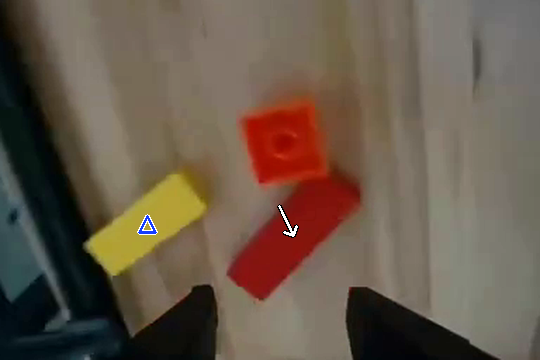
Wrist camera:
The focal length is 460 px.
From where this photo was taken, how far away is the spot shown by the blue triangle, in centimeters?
~22.9 cm
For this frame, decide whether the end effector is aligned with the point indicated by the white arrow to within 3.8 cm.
yes
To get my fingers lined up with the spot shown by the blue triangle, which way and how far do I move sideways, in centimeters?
left 6.3 cm
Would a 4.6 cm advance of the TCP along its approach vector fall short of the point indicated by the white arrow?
yes
